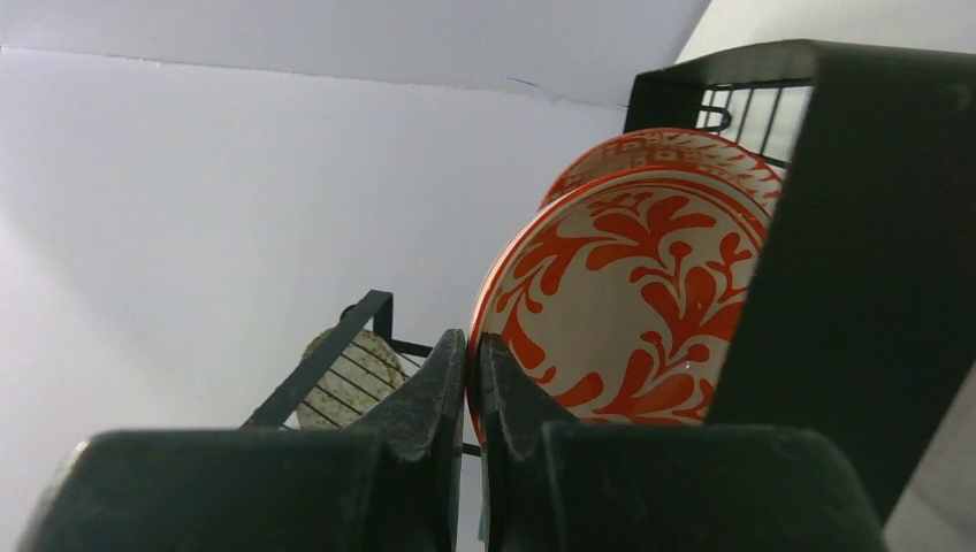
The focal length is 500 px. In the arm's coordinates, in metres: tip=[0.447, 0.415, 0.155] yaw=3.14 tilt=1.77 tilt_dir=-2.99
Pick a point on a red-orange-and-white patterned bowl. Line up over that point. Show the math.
Red-orange-and-white patterned bowl: at (623, 289)
Where the gripper would land: (954, 428)
Offset right in the picture: about 0.028 m (measured in the arm's xy plane; from this camera angle, the point appears left of the landing spot)
Offset up in the picture: about 0.004 m
Picture right, in the arm's axes = (cos(yaw), sin(yaw)) = (cos(3.14), sin(3.14)) = (-1.000, 0.002)
Picture up, in the arm's axes = (-sin(yaw), cos(yaw)) = (-0.002, -1.000)
Move = offset right * picture right + offset up * picture up = 0.028 * (-1.000, 0.002) + 0.004 * (-0.002, -1.000) = (-0.028, -0.004) m
New position = tip + move = (0.447, 0.415) + (-0.028, -0.004) = (0.419, 0.411) m
Distance to move = sqrt((-0.028)^2 + (-0.004)^2) = 0.028 m
Lined up before the move (within 0.02 m)? 0.028 >= 0.02, so no
